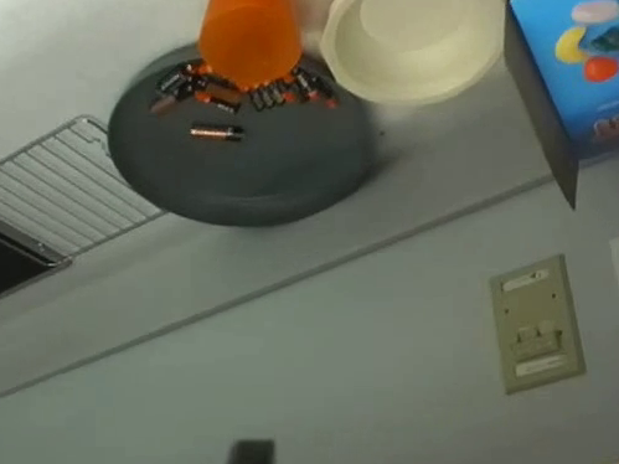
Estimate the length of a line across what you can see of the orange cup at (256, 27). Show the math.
True size: about 7.3 cm
Edge pixels: (203, 21), (299, 33)
Size in the image = sqrt((299 - 203)^2 + (33 - 21)^2) = 97 px
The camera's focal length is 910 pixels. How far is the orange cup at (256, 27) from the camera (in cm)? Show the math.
Distance from the camera = focal length * true size / size in the image = 910 * 7.3 / 97 = 68.5 cm
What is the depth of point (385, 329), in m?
0.88
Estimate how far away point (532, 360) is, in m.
0.78
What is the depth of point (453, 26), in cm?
78.0
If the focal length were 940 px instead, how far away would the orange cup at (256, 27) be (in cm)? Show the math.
Distance from the camera = focal length * true size / size in the image = 940 * 7.3 / 97 = 70.7 cm
